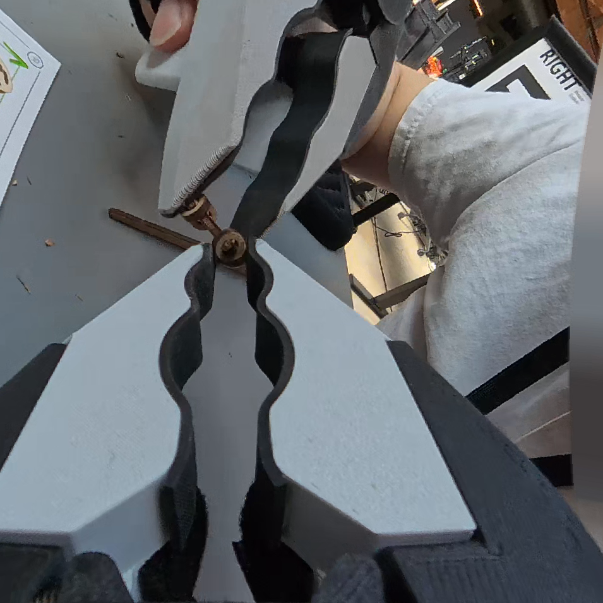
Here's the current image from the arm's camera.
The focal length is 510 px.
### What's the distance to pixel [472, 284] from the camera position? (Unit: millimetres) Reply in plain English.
Its depth is about 361 millimetres.

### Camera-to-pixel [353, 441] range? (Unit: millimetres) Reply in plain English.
About 78 millimetres.

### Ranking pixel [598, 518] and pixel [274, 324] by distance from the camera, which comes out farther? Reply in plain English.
The farther one is pixel [598, 518].

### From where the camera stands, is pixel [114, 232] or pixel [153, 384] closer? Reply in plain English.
Pixel [153, 384] is closer.

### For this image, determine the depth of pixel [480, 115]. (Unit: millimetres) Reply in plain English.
Close to 416 millimetres.

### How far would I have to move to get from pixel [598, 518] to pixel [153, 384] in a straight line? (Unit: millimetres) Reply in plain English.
They're about 274 millimetres apart.

